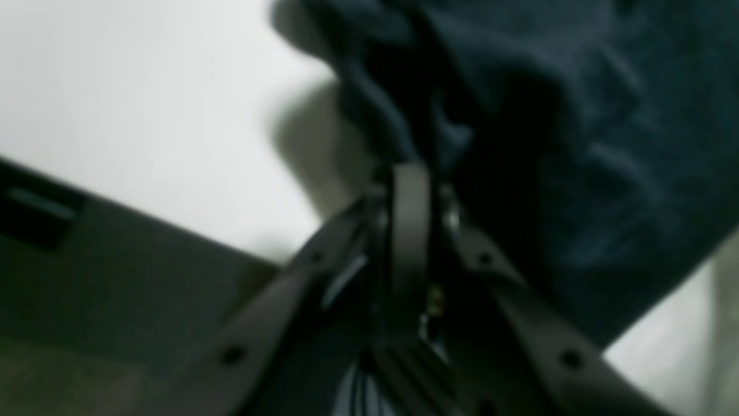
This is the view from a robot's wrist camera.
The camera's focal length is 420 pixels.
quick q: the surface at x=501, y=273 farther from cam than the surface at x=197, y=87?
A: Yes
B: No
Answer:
B
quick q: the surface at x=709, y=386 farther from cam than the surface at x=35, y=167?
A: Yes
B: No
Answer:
A
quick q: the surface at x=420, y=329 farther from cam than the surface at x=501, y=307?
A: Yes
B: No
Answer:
A
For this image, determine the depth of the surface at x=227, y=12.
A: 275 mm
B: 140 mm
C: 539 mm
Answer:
B
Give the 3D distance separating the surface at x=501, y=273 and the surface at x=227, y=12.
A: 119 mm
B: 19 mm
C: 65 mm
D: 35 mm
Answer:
A
